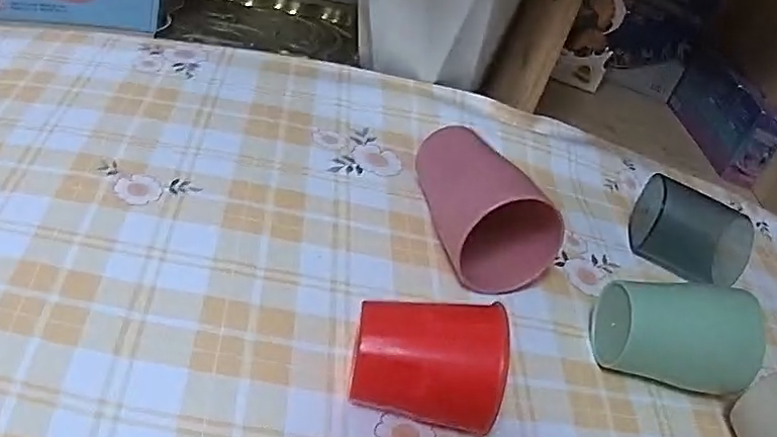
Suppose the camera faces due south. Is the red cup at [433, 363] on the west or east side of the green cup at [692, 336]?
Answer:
east
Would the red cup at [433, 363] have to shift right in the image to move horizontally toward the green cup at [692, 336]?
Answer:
yes
